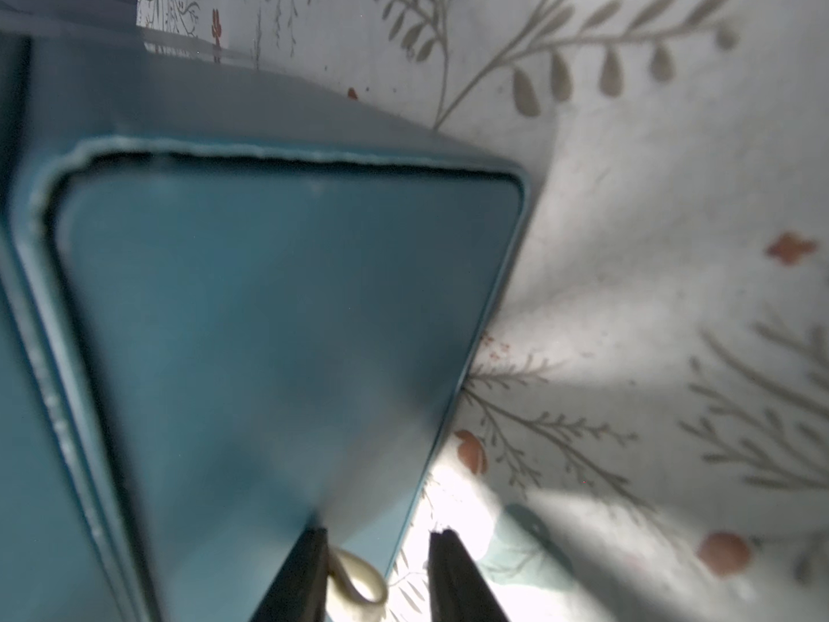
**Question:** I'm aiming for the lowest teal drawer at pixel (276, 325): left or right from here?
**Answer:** left

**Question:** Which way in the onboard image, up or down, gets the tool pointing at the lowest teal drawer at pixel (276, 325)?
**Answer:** up

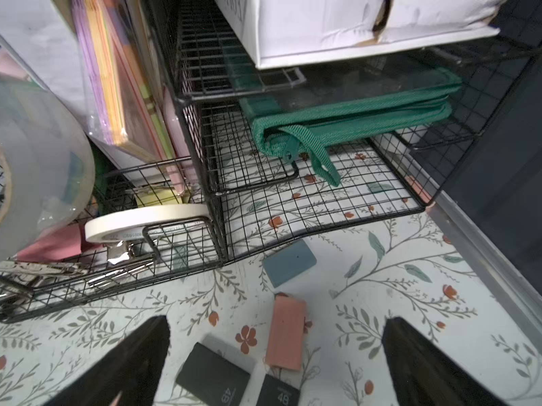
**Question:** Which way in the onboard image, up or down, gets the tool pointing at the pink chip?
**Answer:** down

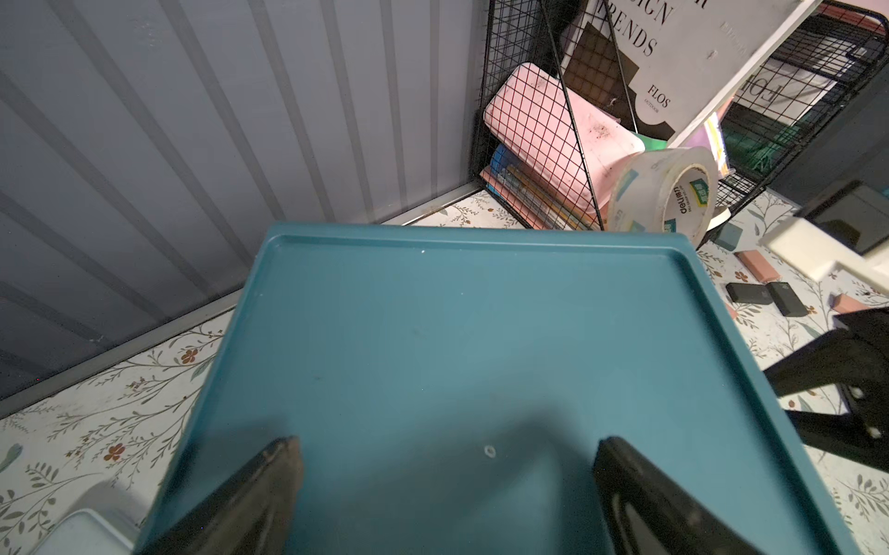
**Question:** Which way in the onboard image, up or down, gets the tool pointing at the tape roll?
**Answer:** up

